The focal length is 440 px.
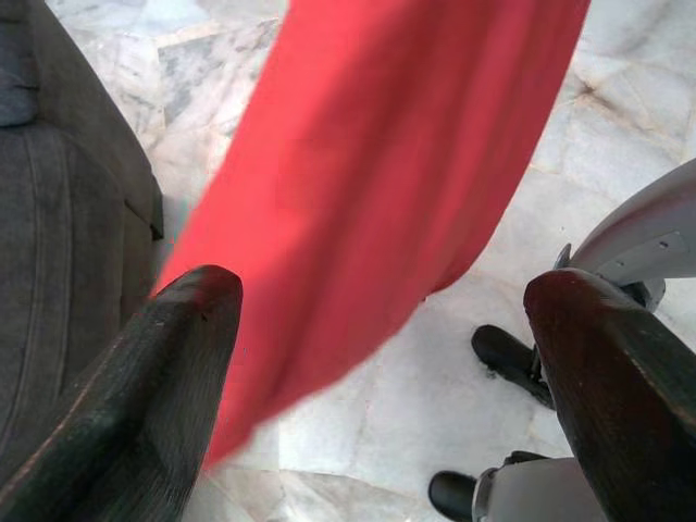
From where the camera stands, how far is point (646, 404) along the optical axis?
6.0cm

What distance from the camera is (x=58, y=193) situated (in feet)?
1.793

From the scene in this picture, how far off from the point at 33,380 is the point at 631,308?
0.545 metres

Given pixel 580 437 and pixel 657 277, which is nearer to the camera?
pixel 580 437

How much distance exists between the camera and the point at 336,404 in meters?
0.722

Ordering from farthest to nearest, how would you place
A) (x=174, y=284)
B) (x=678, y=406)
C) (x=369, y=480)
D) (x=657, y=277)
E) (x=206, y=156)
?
(x=206, y=156), (x=369, y=480), (x=657, y=277), (x=174, y=284), (x=678, y=406)

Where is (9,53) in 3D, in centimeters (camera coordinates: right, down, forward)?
(-39.6, -23.8, 50.9)

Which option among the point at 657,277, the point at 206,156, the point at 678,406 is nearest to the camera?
the point at 678,406

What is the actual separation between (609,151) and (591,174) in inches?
2.55

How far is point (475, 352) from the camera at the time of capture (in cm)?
70.6

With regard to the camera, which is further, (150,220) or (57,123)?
(150,220)

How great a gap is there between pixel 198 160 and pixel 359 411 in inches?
23.69

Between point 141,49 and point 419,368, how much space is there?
100.2 cm

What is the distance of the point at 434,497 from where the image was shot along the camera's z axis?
2.066 ft

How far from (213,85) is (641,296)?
0.933 metres

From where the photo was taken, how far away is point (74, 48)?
0.606 meters

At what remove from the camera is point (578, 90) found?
907mm

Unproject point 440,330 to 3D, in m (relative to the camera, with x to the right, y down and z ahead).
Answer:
(0.152, 0.121, 0.750)

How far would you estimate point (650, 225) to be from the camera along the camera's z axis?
339 mm

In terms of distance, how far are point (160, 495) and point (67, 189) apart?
0.609m

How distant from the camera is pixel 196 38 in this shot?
42.20 inches

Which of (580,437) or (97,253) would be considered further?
(97,253)

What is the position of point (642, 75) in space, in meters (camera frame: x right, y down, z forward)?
(0.598, -0.379, 0.902)
